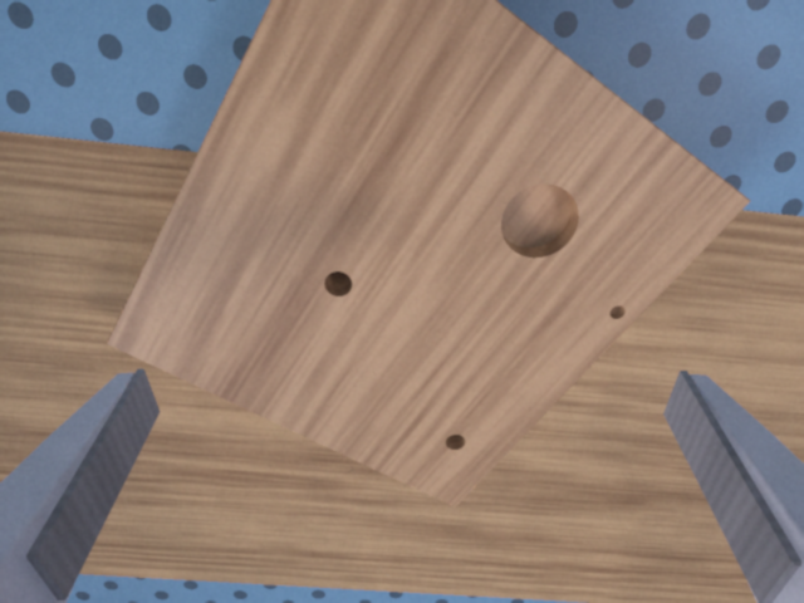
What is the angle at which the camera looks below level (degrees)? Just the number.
62
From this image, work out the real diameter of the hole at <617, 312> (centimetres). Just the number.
0.6
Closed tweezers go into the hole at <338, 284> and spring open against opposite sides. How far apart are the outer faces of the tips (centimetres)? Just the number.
1.1
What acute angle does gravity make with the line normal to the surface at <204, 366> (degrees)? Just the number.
0
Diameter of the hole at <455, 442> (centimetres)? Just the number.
0.9
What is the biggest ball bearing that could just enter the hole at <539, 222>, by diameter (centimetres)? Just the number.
2.8
